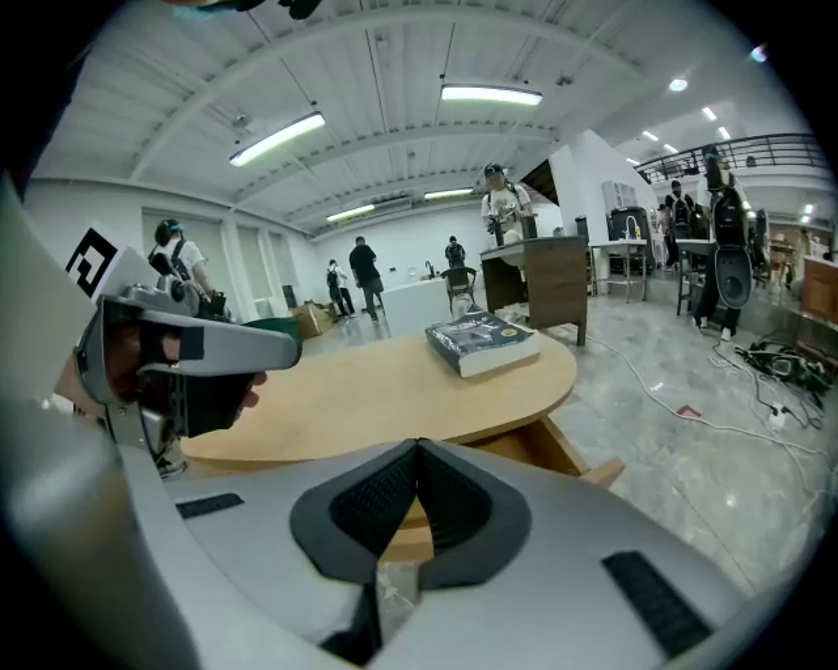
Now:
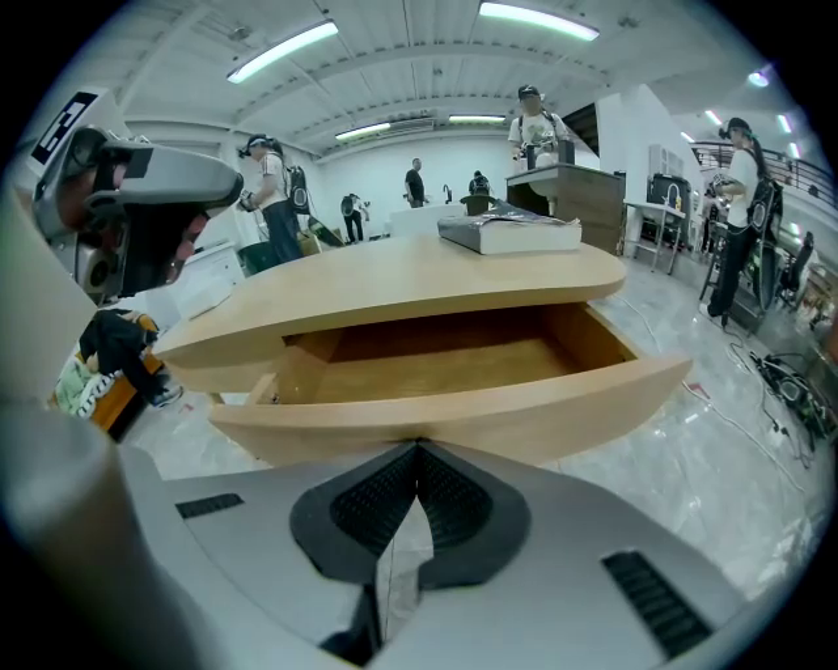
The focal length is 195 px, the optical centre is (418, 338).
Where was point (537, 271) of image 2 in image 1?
[502, 397]
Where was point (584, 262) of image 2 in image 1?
[541, 373]
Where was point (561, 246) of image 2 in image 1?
[525, 353]
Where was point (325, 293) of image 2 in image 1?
[352, 425]
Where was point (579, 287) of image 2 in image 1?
[536, 413]
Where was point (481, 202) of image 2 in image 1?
[459, 275]
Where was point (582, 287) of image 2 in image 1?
[532, 411]
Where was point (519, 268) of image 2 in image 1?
[490, 396]
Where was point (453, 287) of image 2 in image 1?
[445, 425]
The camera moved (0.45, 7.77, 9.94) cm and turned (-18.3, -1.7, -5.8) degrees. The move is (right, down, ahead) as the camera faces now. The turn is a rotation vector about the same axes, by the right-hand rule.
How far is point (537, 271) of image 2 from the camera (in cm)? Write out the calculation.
Match in image 1: (502, 397)
Lens distortion: too large to triangulate
Depth by eye: about 17.2 cm
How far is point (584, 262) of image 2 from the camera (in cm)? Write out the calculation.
Match in image 1: (541, 373)
Lens distortion: too large to triangulate
Depth by eye: about 18.8 cm
